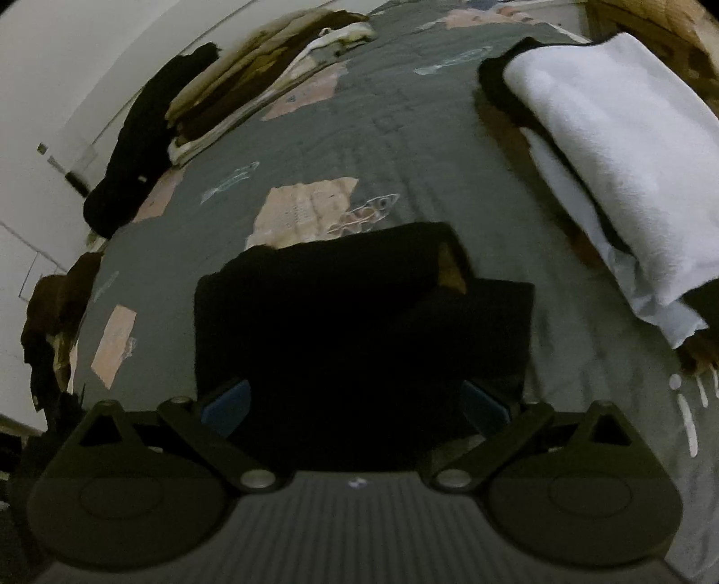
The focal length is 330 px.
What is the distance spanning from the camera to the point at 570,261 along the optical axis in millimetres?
266

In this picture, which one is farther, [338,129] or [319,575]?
[338,129]

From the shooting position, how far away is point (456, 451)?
211mm

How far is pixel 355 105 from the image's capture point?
1.909 feet

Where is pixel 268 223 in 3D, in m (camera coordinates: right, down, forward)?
(-0.139, -0.127, 0.516)

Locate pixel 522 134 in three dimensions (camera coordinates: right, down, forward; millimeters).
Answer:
(199, -200, 326)

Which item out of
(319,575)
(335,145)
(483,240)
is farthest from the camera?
(335,145)

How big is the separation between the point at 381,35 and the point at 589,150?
0.86 m

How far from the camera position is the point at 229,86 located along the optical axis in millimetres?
785

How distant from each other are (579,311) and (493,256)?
0.10 metres

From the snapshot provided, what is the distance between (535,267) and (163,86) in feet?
3.68

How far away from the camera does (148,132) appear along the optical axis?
814 millimetres

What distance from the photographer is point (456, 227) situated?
0.34 m

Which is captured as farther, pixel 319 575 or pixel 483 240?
pixel 483 240

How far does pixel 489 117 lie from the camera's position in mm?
391

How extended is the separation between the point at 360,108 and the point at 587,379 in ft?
1.92

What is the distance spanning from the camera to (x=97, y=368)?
62.1cm

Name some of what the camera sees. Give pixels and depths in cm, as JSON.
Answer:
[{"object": "grey quilt", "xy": [404, 134], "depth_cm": 46.5}, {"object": "black garment", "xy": [135, 157], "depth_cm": 85.5}, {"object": "white towel", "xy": [606, 134], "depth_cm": 19.7}]
